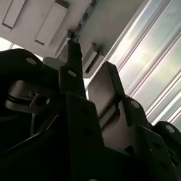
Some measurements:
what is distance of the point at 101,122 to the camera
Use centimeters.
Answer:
13.6 centimeters
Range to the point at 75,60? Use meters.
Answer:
0.137 meters
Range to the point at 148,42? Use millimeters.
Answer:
334 millimeters
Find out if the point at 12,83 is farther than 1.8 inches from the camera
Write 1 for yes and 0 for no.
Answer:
1
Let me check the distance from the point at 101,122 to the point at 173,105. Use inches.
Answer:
11.0 inches
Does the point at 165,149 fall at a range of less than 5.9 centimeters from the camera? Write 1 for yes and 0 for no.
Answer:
0
